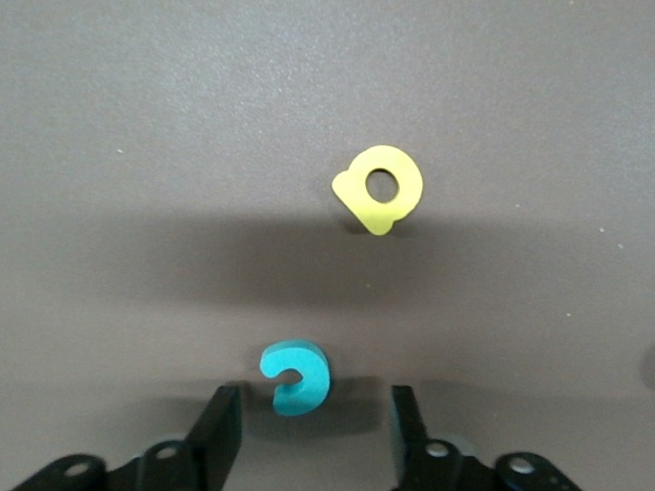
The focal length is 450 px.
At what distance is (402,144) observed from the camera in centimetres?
14.9

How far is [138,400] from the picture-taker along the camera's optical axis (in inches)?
6.33

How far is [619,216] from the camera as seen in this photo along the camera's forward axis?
154 millimetres

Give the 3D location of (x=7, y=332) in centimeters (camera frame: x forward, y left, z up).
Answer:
(15.6, 10.8, -2.9)

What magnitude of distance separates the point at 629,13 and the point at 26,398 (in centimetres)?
24.1

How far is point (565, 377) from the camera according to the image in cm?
16.4

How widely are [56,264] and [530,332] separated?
165 mm

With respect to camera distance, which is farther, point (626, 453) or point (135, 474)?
point (626, 453)

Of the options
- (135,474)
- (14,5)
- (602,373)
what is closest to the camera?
(135,474)

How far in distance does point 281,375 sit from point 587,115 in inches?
5.43

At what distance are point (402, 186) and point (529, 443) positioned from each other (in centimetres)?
10.9

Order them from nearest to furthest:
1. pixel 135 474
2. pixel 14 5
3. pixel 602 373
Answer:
pixel 135 474 < pixel 14 5 < pixel 602 373

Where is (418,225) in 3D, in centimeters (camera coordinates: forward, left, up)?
(15.3, -3.1, 0.7)

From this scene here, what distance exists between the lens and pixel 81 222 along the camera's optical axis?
150 millimetres

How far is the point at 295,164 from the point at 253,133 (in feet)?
0.05

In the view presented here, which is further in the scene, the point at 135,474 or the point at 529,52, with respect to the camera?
the point at 529,52

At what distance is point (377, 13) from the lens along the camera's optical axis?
0.465 ft

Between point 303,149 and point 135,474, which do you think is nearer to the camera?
point 135,474

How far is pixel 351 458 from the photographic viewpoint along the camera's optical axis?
0.548 feet

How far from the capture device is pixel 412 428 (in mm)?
128

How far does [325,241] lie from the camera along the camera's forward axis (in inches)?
6.04

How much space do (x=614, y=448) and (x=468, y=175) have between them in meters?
0.12

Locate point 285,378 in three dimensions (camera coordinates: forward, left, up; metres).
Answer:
(0.161, 0.015, -0.047)
